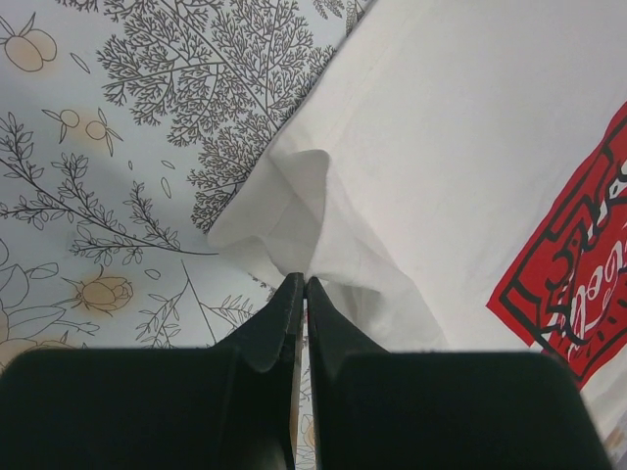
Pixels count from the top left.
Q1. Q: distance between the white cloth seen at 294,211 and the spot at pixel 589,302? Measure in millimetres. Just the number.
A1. 363

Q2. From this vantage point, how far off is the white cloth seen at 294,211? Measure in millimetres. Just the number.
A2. 189

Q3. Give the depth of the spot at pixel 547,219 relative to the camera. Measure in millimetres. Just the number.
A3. 304

